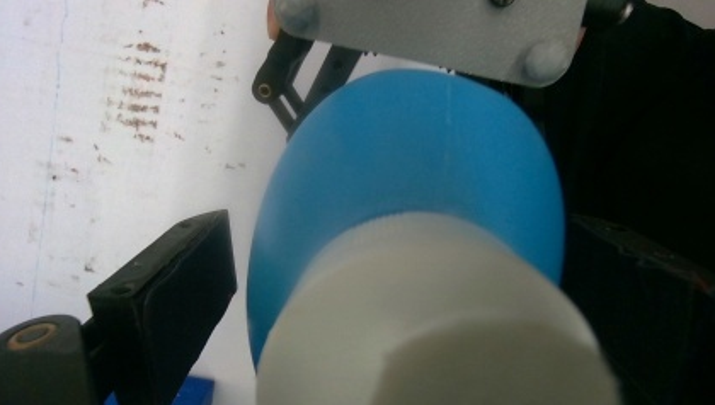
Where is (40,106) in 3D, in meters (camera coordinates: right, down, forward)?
(-0.242, -0.073, 0.278)

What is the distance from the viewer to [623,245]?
7.3 centimetres

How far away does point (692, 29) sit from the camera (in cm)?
36.0

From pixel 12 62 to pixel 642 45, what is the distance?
53.8cm

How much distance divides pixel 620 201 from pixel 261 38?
0.351 meters

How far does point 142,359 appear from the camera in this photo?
6.3cm

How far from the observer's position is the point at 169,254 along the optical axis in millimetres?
74

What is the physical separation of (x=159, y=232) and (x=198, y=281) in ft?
0.815

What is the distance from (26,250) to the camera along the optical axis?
294mm

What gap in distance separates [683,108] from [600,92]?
6.9 cm

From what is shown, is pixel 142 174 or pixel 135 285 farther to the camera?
pixel 142 174

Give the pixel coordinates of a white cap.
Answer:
(438, 322)

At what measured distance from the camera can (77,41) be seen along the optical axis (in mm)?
272

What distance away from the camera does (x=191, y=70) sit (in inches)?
10.88

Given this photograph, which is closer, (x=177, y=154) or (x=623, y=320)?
(x=623, y=320)

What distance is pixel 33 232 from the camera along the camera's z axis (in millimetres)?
292

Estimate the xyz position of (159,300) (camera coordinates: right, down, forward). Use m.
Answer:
(-0.035, 0.017, 0.065)

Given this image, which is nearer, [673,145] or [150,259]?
[150,259]
